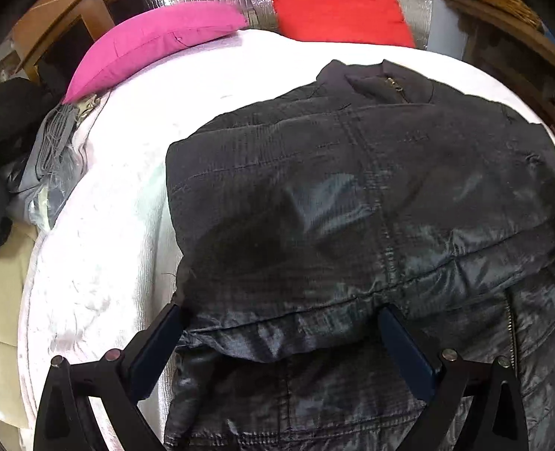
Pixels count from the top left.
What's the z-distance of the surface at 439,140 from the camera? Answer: about 130 millimeters
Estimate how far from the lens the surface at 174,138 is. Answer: about 274 millimeters
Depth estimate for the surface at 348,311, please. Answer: about 99 millimeters
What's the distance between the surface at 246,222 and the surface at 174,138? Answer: about 228 millimeters
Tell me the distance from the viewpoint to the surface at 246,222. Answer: about 123 millimeters
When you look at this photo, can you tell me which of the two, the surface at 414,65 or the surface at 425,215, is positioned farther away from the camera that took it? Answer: the surface at 414,65
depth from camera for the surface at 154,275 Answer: about 168 millimeters
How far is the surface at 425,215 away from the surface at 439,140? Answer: about 74 millimeters
